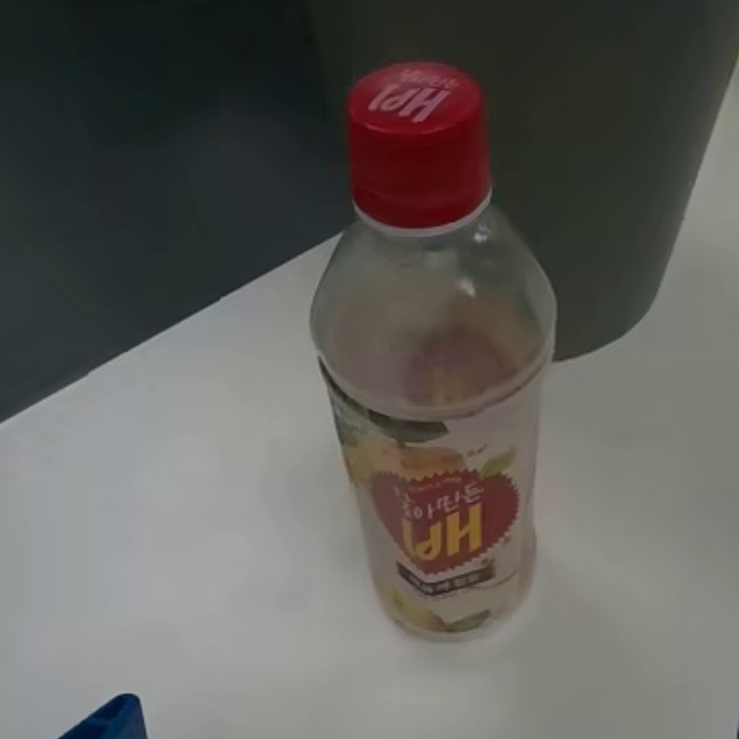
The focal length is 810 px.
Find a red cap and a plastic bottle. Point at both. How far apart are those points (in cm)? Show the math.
Red cap: at (414, 145), depth ≈ 16.6 cm
Plastic bottle: at (431, 338), depth ≈ 19.6 cm
Gap across the image ≈ 3.5 cm
Depth gap = 19.6 - 16.6 = 3.0 cm
Straight-line distance = √(gap across the image² + depth gap²) = √(3.5² + 3.0²) = 4.6 cm
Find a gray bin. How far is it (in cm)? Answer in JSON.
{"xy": [604, 25], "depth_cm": 26.4}
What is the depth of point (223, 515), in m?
0.373
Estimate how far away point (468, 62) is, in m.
0.276
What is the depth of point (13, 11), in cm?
229.9
